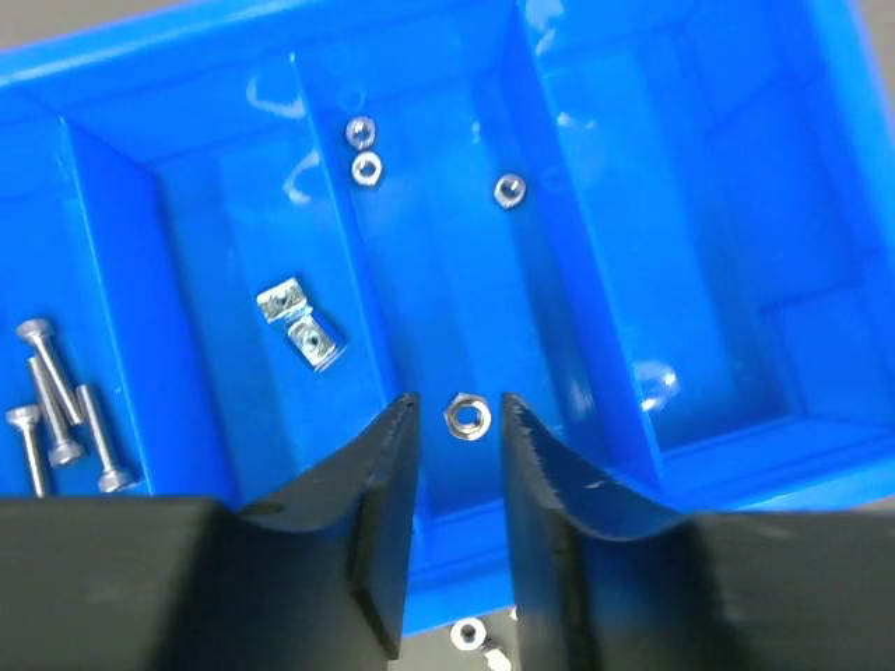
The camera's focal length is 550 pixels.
Question: If this photo were mirrored side-to-side, on which side of centre would the short screw at pixel column 35, row 332 be: right or left?
Answer: Right

Question: If the photo were rotated 180 degrees, which side of the short screw at pixel column 35, row 332 would the small round nut at pixel column 462, row 429 be on, left or right?
Answer: Left

